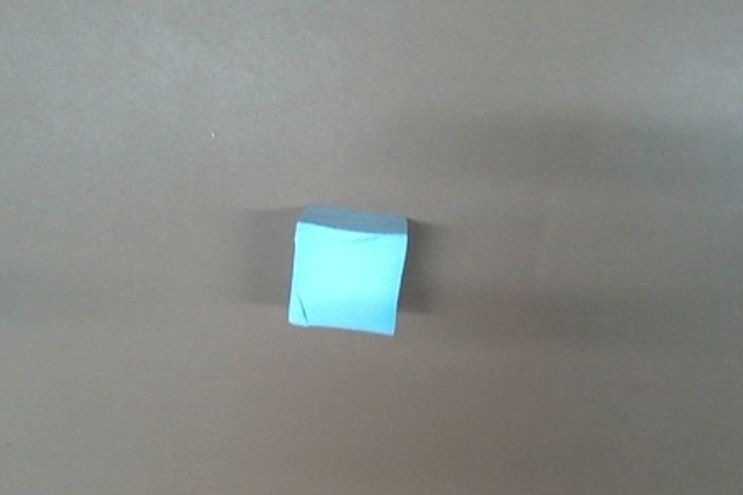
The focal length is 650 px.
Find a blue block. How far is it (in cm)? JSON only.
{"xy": [349, 252], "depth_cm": 36.3}
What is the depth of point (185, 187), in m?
0.407
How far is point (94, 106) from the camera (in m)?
0.392
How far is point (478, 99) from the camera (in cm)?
39.0
